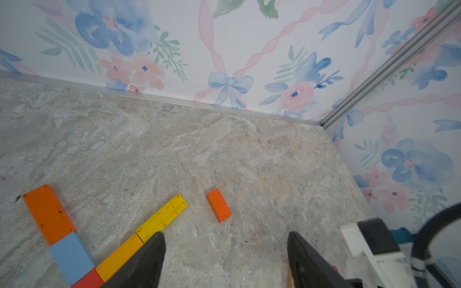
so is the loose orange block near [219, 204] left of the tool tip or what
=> Yep.
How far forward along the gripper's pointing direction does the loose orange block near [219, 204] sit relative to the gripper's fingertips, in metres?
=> 0.190
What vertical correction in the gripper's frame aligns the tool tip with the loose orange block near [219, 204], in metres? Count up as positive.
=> -0.169
